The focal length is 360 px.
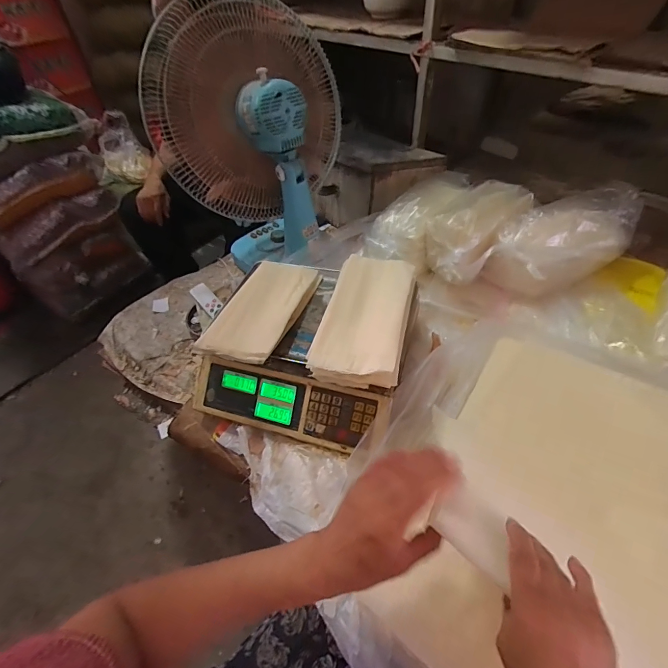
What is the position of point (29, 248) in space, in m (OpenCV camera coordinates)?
(-1.049, -0.294, 1.236)

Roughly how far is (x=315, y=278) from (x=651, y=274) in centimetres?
73.2

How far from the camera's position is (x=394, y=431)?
1.695 ft

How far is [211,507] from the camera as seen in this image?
102.0cm

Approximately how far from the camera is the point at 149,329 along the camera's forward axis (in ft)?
2.65

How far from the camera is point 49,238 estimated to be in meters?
1.27

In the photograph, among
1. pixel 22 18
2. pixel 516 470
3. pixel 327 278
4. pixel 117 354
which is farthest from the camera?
pixel 22 18

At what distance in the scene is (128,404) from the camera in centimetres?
73.9

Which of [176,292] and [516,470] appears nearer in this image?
[516,470]

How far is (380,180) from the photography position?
866 millimetres

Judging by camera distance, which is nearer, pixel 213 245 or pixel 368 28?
pixel 368 28

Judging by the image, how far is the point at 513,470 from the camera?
0.45m

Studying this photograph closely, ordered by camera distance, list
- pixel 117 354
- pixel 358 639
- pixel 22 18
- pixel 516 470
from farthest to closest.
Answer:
pixel 22 18
pixel 117 354
pixel 516 470
pixel 358 639

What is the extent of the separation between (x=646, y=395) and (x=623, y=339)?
0.524 ft

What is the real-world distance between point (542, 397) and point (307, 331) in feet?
1.25

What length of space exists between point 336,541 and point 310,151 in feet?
2.73

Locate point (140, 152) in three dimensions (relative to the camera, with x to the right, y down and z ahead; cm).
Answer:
(-91.2, -85.6, 169.6)

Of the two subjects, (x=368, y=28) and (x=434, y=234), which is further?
(x=368, y=28)

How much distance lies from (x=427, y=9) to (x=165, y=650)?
3.940 ft

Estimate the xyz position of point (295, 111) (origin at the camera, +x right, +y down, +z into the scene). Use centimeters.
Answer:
(-6.8, -39.5, 63.7)

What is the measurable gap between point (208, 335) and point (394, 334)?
29.6cm

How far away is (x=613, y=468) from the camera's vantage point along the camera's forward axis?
1.504ft

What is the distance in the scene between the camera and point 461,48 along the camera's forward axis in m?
0.83
